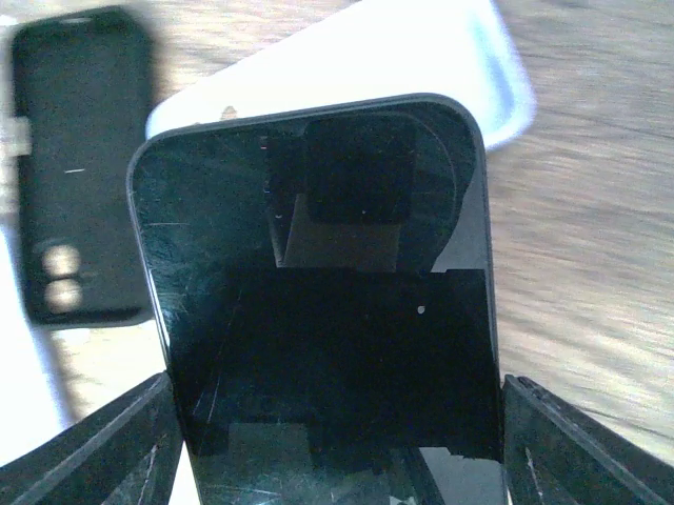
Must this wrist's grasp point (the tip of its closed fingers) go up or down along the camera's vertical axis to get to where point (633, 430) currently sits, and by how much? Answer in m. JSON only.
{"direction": "down", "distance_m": 0.035}

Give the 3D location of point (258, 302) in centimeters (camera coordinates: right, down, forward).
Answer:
(-1.6, 1.1, 8.7)

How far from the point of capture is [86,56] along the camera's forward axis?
20.3cm

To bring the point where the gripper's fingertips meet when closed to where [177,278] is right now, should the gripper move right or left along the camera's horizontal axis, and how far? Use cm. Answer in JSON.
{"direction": "left", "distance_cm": 3.5}

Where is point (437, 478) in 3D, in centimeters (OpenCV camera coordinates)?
(2.3, 5.0, 9.0)

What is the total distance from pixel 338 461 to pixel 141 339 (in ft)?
0.477

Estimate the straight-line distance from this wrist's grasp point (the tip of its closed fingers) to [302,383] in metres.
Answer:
0.013

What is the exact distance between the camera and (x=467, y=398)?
88 mm

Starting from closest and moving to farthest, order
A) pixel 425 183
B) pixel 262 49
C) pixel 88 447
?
pixel 88 447 < pixel 425 183 < pixel 262 49

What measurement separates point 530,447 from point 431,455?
0.067ft

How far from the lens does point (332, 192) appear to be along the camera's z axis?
0.083m

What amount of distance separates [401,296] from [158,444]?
0.058 metres

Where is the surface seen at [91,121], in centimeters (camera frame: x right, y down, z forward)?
(-12.1, -6.5, 20.1)

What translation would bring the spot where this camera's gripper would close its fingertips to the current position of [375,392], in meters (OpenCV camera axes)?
(0.007, -0.004, -0.008)

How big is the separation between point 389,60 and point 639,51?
0.098 meters

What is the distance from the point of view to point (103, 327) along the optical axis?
0.201 metres

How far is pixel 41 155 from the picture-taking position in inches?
8.17

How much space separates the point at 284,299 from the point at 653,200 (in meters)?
0.156

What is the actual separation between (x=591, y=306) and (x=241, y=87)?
177mm

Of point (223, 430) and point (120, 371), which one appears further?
point (120, 371)

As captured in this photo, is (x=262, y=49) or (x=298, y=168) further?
(x=262, y=49)

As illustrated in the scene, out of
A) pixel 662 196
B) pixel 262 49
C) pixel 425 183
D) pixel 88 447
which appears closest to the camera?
pixel 88 447

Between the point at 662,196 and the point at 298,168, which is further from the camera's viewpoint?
the point at 662,196

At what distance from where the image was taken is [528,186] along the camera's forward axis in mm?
167

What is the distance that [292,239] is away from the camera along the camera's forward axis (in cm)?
8.5

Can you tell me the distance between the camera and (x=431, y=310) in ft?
0.282

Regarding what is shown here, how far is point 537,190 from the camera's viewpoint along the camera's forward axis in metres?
0.167
